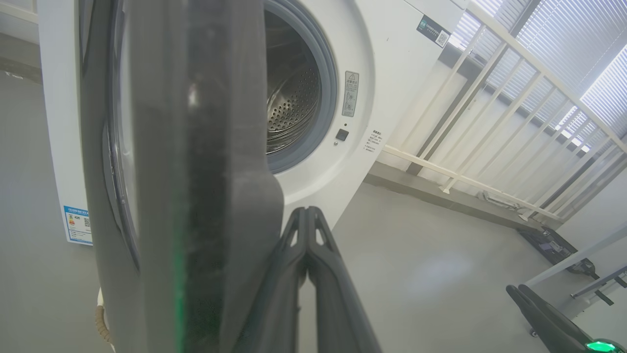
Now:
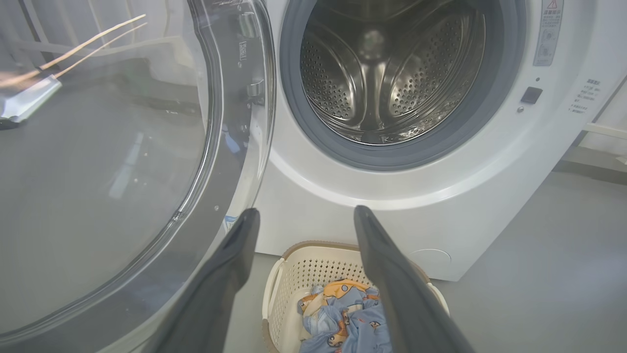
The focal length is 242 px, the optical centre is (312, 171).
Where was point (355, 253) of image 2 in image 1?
hidden
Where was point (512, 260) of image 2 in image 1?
[350, 257]
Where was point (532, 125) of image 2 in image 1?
[344, 155]
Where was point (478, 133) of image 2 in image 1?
[310, 155]
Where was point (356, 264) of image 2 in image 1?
hidden
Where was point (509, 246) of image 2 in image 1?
[350, 246]
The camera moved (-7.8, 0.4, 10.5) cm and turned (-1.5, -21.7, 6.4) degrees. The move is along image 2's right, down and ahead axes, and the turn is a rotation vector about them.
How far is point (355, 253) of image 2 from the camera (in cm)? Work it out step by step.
Match in image 1: hidden, so can't triangulate
Depth ~ 48.1 cm
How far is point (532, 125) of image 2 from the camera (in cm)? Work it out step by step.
Match in image 1: (344, 155)
Lens distortion: too large to triangulate
Depth ~ 34.4 cm
